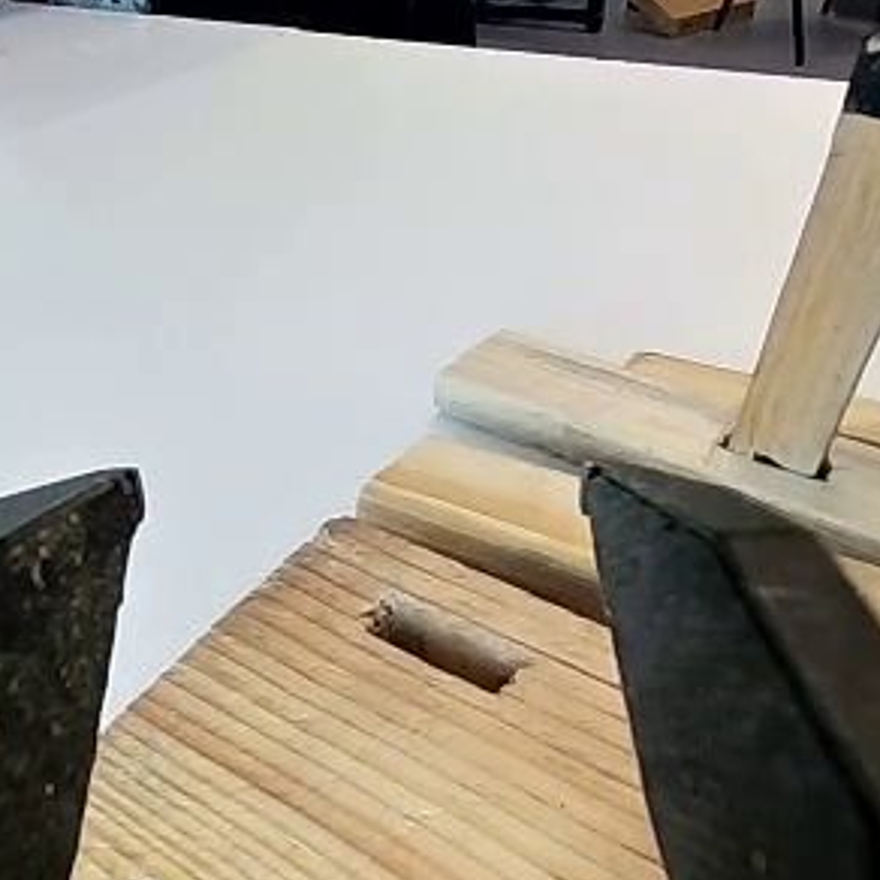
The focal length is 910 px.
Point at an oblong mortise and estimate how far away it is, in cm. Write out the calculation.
Position in the image: (477, 658)
Opposite edges: (375, 609), (514, 674)
Size in pixels = √((514 - 375)² + (674 - 609)²) = 153 px
True size ≈ 3.8 cm
Distance from the camera = focal length · true size / size in pixels = 910 · 3.8 / 153 = 22.6 cm
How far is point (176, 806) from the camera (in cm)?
18.8
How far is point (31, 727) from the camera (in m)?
0.073
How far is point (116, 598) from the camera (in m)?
0.093
